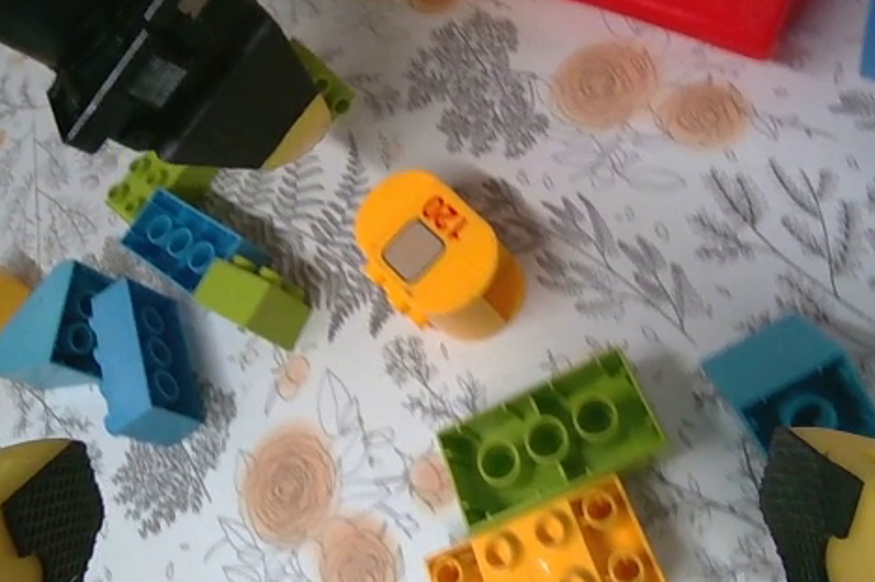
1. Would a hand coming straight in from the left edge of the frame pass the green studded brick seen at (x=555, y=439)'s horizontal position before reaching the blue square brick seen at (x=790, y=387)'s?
yes
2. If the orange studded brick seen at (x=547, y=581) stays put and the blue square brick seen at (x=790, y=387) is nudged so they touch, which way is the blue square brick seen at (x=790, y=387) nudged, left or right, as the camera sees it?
left
